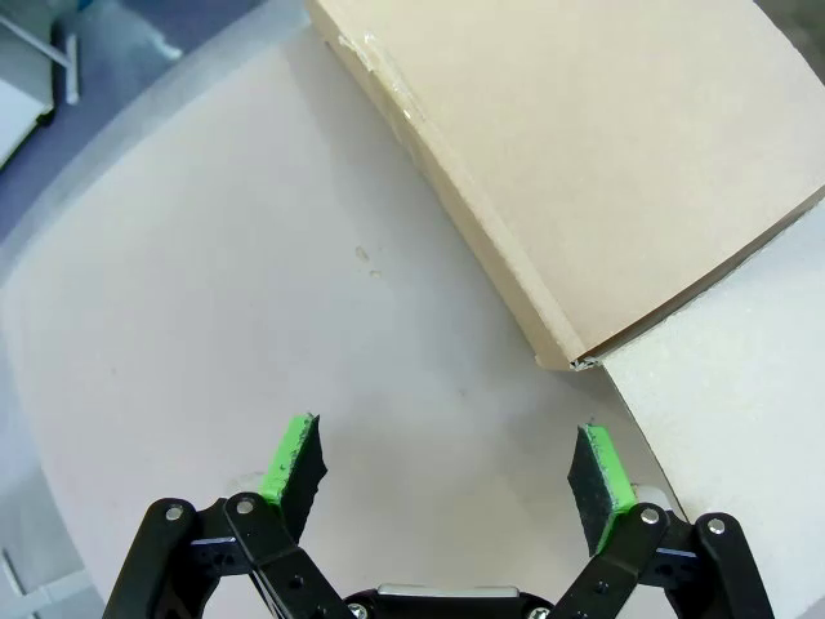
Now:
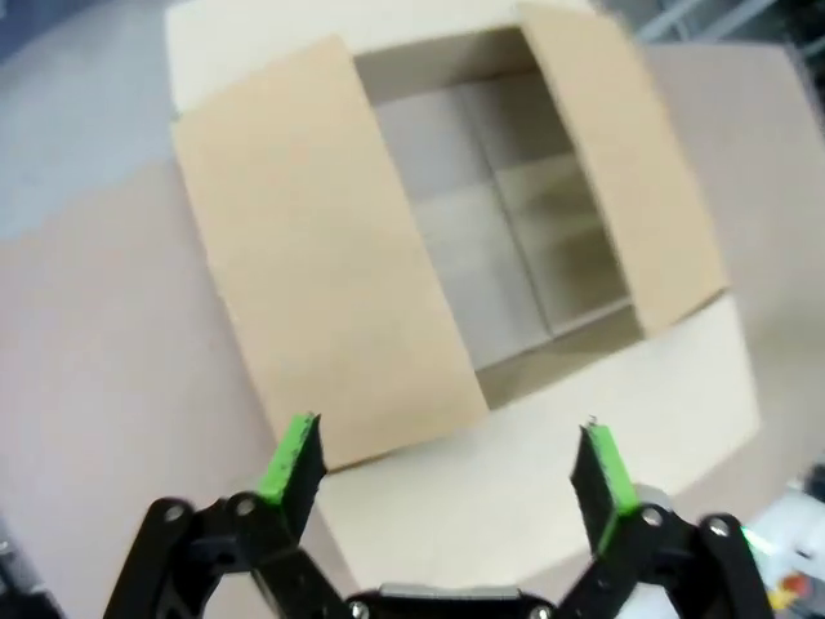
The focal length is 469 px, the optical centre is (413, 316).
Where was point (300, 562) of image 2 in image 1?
on the gripper
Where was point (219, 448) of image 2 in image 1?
[393, 412]
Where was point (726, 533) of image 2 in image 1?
on the gripper
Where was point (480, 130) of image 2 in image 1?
out of view
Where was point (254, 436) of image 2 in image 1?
[449, 381]
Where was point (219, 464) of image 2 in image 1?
[396, 441]
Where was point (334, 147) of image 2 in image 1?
out of view
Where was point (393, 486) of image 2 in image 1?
[758, 338]
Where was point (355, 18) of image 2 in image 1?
out of view
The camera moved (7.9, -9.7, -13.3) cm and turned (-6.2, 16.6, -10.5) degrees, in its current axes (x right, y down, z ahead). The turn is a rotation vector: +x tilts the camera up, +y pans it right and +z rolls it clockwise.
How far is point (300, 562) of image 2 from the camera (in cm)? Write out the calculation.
Same point in image 1: it moves with the camera, so can't triangulate
Estimated depth ≈ 8.6 cm
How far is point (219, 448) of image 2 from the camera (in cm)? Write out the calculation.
Same point in image 1: (393, 412)
Lens distortion: too large to triangulate
Estimated depth ≈ 36.6 cm
